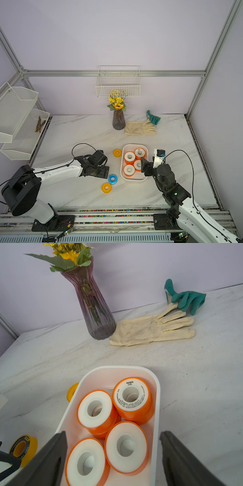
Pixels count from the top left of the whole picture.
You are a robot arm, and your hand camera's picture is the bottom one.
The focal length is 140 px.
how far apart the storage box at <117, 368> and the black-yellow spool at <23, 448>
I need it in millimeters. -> 263 millimeters
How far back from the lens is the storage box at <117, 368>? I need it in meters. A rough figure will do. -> 0.29 meters
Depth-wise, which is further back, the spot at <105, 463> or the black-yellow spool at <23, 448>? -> The black-yellow spool at <23, 448>
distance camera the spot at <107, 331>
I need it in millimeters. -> 468 millimeters
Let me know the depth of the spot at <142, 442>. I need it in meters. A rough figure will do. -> 0.23 meters
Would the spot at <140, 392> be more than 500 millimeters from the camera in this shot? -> No
